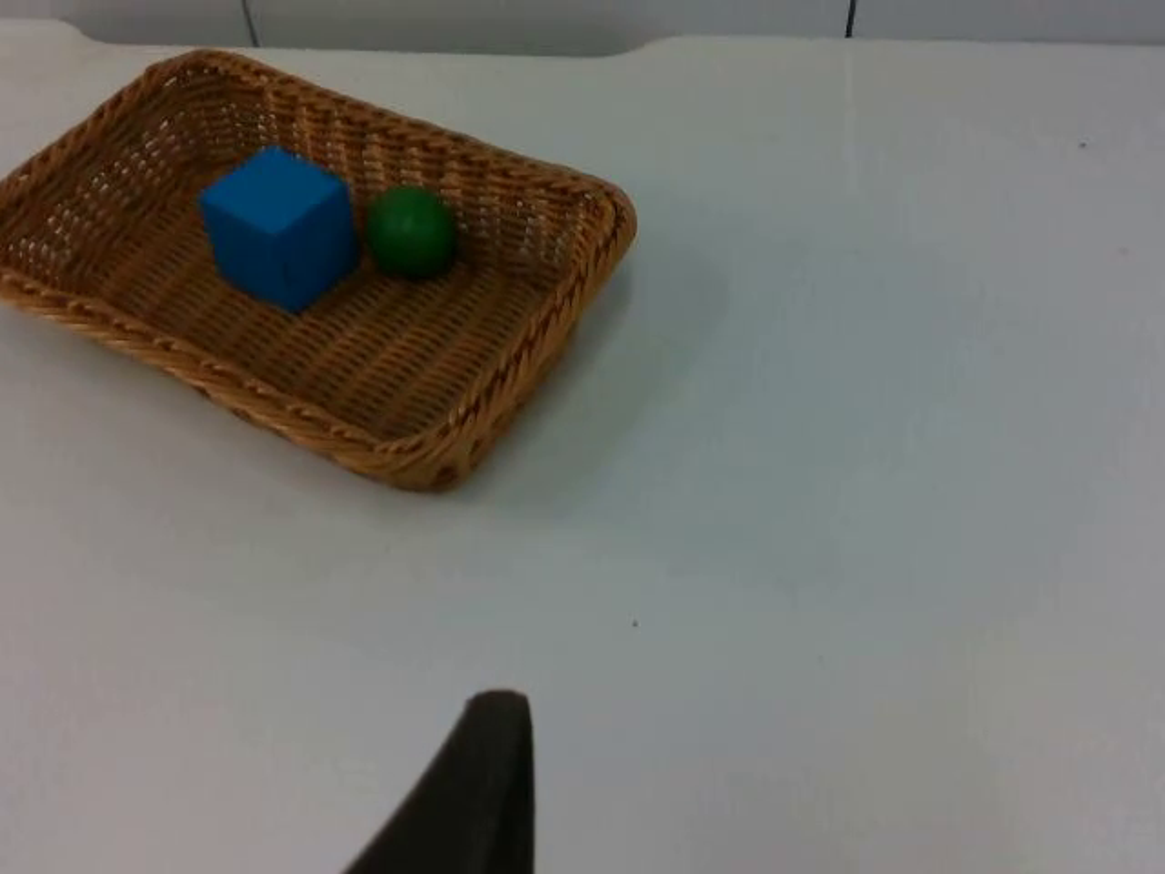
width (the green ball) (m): 0.044
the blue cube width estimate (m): 0.077
